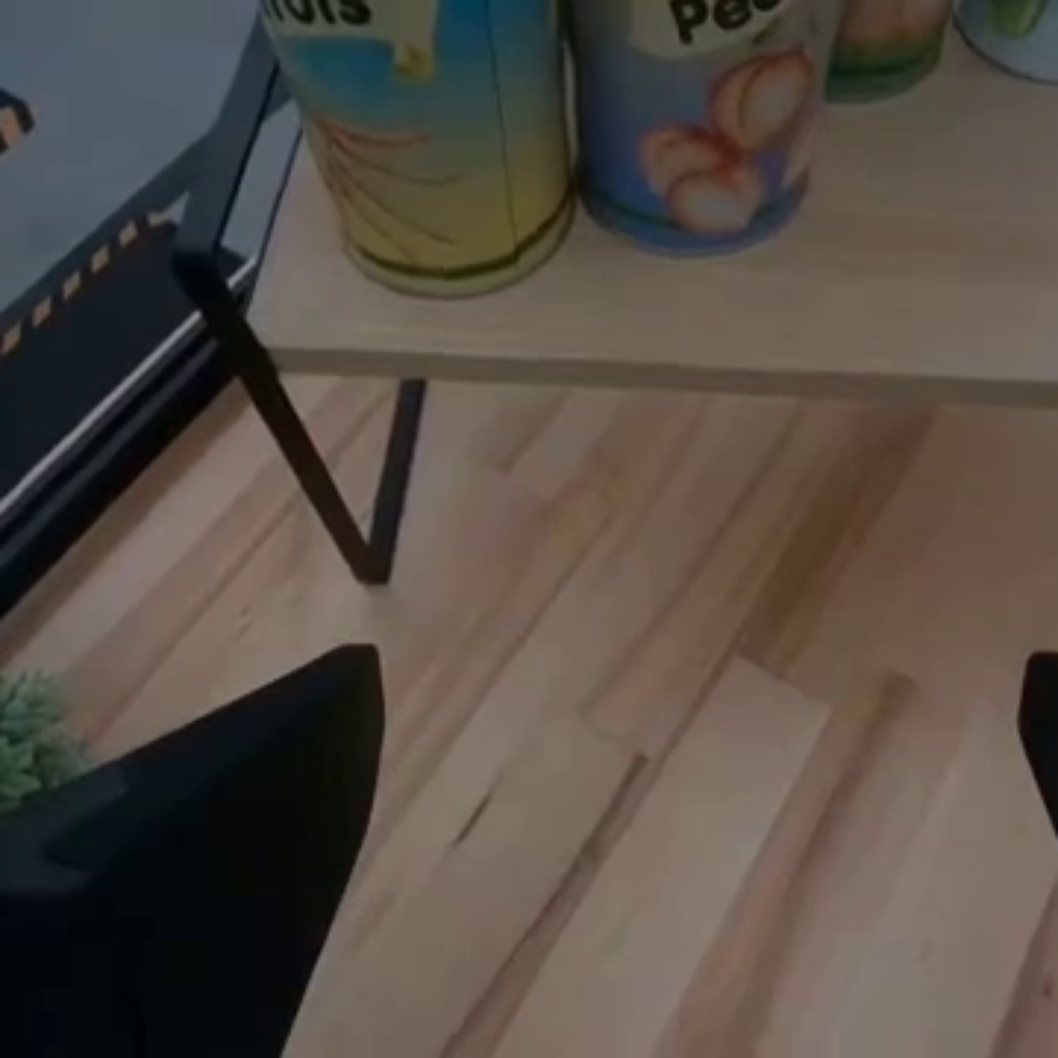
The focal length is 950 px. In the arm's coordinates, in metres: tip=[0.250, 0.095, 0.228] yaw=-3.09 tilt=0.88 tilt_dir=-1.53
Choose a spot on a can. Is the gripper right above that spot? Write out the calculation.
Can: at (427, 77)
Where the gripper would land: (671, 960)
Error right in the picture ~ -0.053 m
Error up in the picture ~ 0.143 m
Picture right, in the arm's axes = (cos(yaw), sin(yaw)) = (cos(-3.09), sin(-3.09)) = (-0.999, -0.052)
Picture up, in the arm's axes = (-sin(yaw), cos(yaw)) = (0.052, -0.999)
Move = error right * picture right + error up * picture up = -0.053 * (-0.999, -0.052) + 0.143 * (0.052, -0.999) = (0.060, -0.140) m
Goal = tip + move = (0.250, 0.095) + (0.060, -0.140) = (0.310, -0.045) m
Distance to move = sqrt(0.060**2 + (-0.140)**2) = 0.152 m
Lined up (within 0.02 m)? 0.152 >= 0.02, so no
